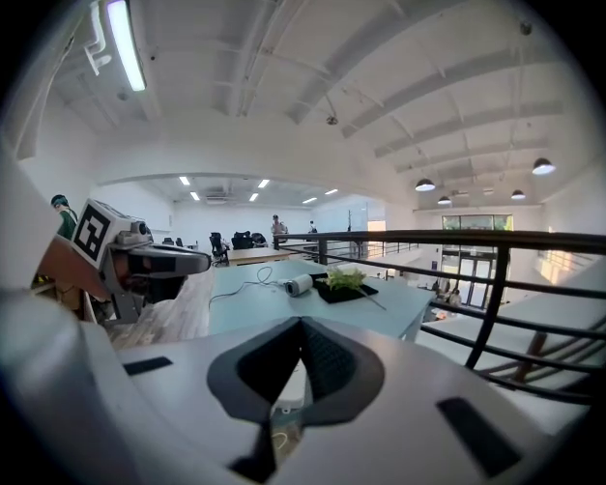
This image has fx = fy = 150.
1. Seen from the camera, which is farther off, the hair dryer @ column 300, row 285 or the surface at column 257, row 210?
The surface at column 257, row 210 sits farther back.
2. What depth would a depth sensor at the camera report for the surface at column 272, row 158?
Depth: 257 centimetres.
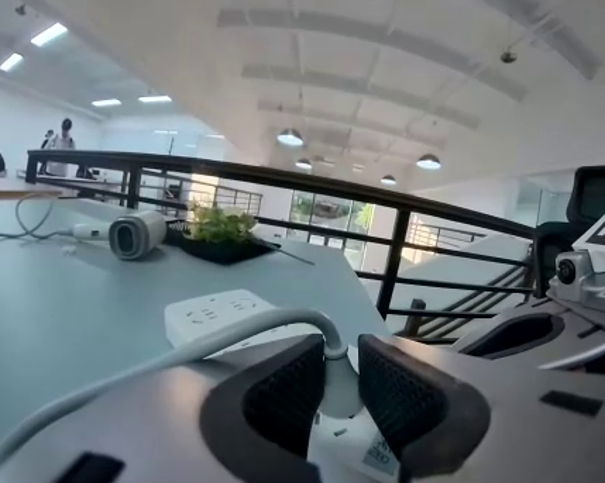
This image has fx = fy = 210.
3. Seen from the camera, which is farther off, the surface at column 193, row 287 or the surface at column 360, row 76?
The surface at column 360, row 76 sits farther back.
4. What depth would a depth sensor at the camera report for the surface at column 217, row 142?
Depth: 521 centimetres.
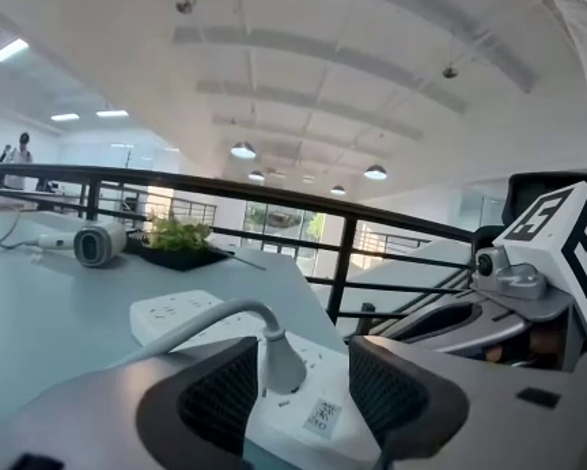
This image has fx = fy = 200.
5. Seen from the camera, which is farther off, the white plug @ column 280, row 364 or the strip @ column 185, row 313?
The strip sits farther back.
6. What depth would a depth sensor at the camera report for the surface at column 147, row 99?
Depth: 266 centimetres.
